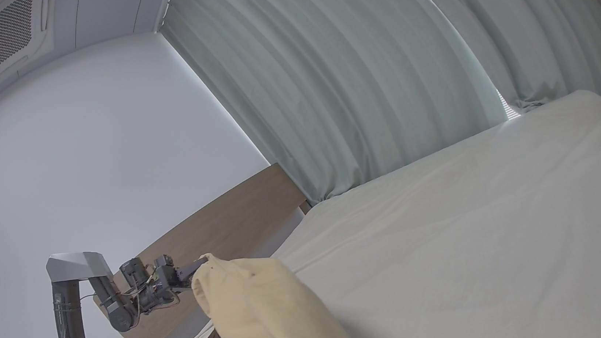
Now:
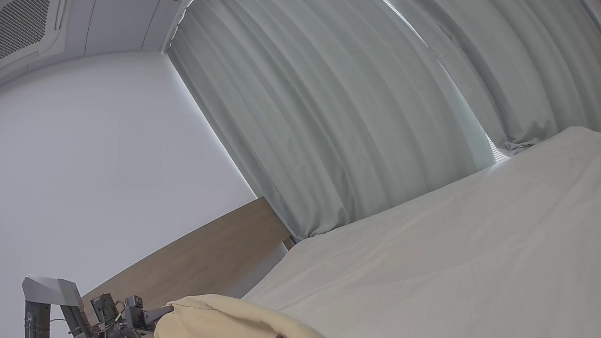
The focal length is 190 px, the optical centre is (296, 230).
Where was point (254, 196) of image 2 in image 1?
[267, 163]
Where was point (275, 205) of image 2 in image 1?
[289, 170]
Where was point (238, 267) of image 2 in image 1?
[259, 233]
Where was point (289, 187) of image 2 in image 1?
[302, 151]
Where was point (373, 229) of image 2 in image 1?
[391, 185]
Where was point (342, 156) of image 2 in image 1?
[354, 116]
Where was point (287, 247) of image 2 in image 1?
[304, 211]
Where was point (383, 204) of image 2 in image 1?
[399, 162]
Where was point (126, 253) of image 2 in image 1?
[148, 230]
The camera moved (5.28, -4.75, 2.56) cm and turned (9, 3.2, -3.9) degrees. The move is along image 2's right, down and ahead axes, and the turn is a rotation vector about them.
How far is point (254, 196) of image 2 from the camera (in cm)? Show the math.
In image 1: (267, 163)
Lens distortion: small
Corrected for the turn = (267, 163) rotated by (-9, -3.2, 3.9) degrees = (261, 192)
Parallax in x = 261 - 254 = 7 px, too small to triangulate
Depth by eye ≈ 156.8 cm
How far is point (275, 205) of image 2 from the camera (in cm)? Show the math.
In image 1: (289, 170)
Lens distortion: small
Corrected for the turn = (289, 170) rotated by (-9, -3.2, 3.9) degrees = (282, 201)
Parallax in x = 282 - 275 = 7 px, too small to triangulate
Depth by eye ≈ 149.9 cm
